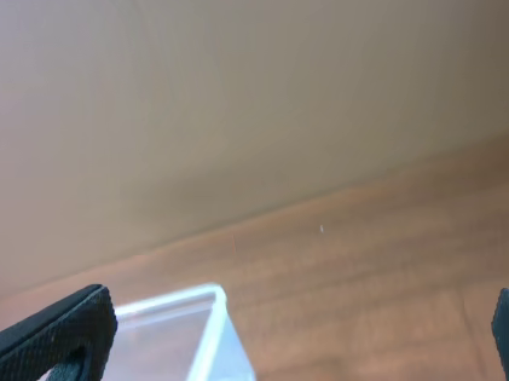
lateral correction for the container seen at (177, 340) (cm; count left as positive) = 11.6
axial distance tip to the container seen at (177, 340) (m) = 0.178
